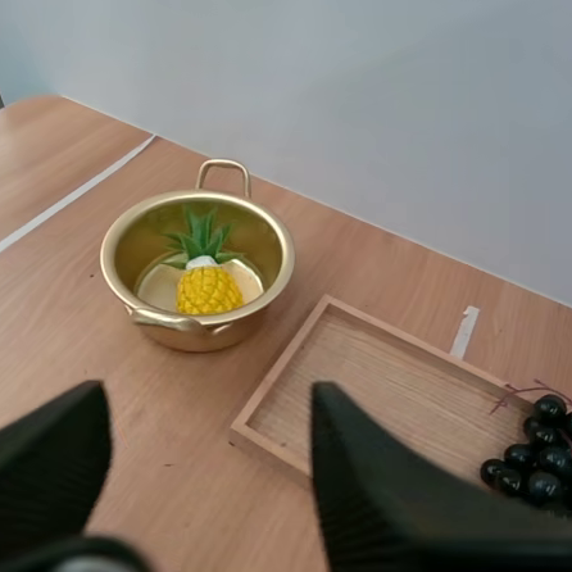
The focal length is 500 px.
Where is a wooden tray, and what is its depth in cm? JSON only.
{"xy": [430, 398], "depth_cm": 41.5}
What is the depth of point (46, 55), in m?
0.687
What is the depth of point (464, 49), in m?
0.414
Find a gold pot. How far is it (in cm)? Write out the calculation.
Pixel: (136, 245)
Edges: (157, 196), (249, 334)
Span in pixels = √((249 − 157)² + (334 − 196)²) = 166 px
Physical span ≈ 15.9 cm
Distance = focal length × physical span ÷ span in pixels = 500 × 15.9 ÷ 166 = 47.9 cm
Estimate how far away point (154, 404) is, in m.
0.403
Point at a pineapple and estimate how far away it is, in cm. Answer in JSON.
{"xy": [207, 289], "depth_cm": 41.8}
